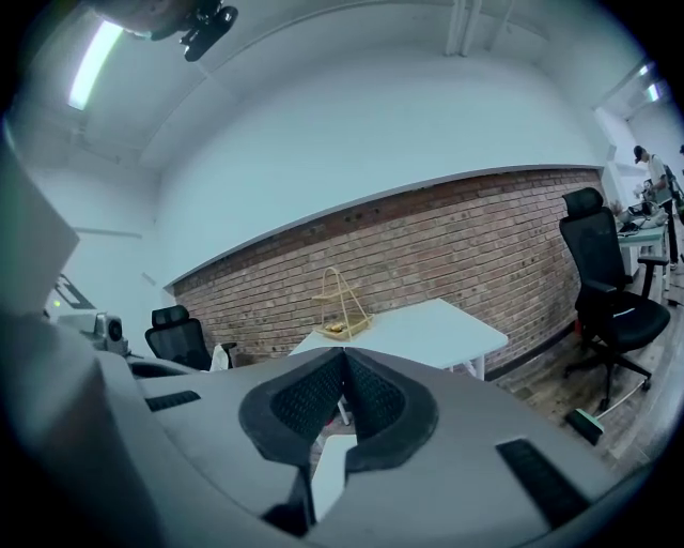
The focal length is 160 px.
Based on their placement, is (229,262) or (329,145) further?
(229,262)

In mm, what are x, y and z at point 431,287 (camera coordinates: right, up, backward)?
(534, -106, -913)

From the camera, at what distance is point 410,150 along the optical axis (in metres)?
0.796

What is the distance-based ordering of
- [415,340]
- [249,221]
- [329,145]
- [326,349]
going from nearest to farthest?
1. [326,349]
2. [415,340]
3. [329,145]
4. [249,221]

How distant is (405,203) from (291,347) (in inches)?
50.37

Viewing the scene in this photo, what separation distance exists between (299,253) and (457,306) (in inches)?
43.06

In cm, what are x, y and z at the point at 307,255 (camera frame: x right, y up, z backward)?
(-24.5, 10.0, -108.1)

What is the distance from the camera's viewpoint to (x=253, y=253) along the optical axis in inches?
46.43

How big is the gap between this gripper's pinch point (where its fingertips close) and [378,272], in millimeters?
904

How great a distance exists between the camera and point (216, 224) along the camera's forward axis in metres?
1.109

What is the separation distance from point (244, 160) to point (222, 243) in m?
0.695

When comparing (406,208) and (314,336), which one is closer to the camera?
(314,336)

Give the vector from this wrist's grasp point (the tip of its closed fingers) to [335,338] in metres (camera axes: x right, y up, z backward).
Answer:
(-0.034, -0.283, -0.650)

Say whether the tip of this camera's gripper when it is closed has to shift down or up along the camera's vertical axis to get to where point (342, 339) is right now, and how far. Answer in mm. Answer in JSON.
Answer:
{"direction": "down", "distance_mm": 272}

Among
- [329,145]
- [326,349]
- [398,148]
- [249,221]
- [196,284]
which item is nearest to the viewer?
[326,349]

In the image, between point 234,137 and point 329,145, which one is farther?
point 234,137

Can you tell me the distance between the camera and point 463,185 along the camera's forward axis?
84.7cm

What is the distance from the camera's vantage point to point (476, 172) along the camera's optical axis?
73.8 centimetres

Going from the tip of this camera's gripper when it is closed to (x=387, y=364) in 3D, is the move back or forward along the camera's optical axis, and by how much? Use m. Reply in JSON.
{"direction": "back", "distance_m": 0.025}

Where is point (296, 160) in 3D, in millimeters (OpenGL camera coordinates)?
(-314, 737, -943)

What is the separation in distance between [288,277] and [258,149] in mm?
1040

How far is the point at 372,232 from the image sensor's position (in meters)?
0.985

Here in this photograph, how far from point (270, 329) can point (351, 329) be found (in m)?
0.783

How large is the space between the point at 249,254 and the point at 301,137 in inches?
37.76

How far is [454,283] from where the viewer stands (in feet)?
2.889

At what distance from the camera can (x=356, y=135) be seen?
0.857 meters

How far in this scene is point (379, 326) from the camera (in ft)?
2.494
